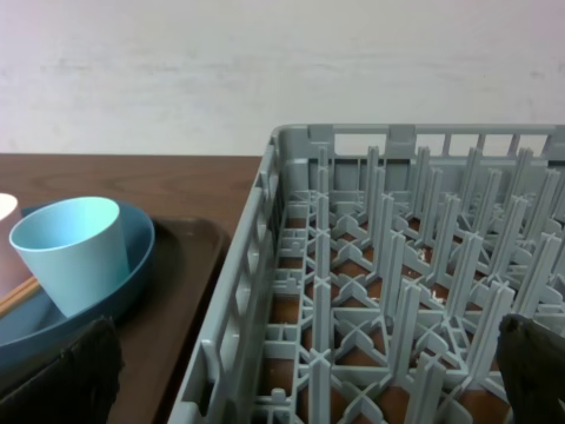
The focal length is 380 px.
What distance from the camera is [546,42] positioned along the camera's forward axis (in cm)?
49.3

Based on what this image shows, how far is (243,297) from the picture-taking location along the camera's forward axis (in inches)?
9.37

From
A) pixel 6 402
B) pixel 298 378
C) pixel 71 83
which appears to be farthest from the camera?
pixel 71 83

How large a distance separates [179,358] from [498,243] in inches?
11.63

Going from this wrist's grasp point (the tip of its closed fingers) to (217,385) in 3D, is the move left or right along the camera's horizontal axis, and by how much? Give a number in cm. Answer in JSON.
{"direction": "left", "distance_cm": 3.6}

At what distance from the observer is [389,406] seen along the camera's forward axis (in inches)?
10.02

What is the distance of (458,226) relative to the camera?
0.413m

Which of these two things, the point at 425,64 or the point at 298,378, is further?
the point at 425,64

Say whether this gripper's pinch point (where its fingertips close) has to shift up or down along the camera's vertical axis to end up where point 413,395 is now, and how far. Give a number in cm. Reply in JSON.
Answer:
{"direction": "down", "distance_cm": 8.5}

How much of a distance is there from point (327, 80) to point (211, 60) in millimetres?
172

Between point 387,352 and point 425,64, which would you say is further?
point 425,64

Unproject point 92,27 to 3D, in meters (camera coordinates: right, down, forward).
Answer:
(-0.272, -0.265, 0.556)

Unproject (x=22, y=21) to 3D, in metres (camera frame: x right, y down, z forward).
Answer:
(-0.374, -0.275, 0.563)

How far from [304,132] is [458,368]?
289mm

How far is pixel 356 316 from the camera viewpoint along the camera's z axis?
0.311 meters

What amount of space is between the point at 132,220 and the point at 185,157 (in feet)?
0.881

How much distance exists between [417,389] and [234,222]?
0.282 meters

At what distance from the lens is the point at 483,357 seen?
0.840 ft

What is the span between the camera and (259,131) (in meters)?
0.605

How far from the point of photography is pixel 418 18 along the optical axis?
497 mm

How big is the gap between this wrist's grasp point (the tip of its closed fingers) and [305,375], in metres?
0.189

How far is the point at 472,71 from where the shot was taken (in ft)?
1.709

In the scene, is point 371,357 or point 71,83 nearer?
point 371,357

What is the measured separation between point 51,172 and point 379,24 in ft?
1.748

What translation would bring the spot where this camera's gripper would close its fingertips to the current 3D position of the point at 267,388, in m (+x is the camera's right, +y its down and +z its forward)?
(-0.014, 0.090, 0.175)

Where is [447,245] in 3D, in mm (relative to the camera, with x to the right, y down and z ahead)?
(151, 31, 341)

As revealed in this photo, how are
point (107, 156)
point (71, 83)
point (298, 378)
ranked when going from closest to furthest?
1. point (298, 378)
2. point (71, 83)
3. point (107, 156)
